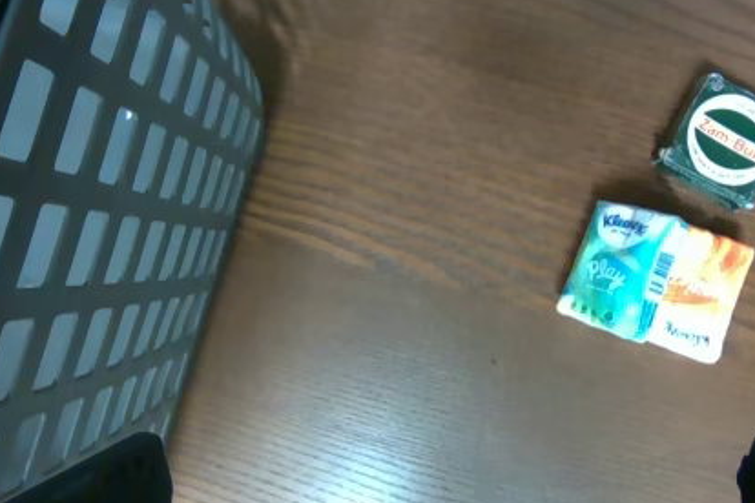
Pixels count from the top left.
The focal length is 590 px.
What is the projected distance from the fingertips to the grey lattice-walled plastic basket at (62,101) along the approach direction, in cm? 10.1
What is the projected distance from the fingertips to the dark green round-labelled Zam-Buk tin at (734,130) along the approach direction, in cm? 28.8
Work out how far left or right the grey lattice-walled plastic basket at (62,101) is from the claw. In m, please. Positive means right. -0.111
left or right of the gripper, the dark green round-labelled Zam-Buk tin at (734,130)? right
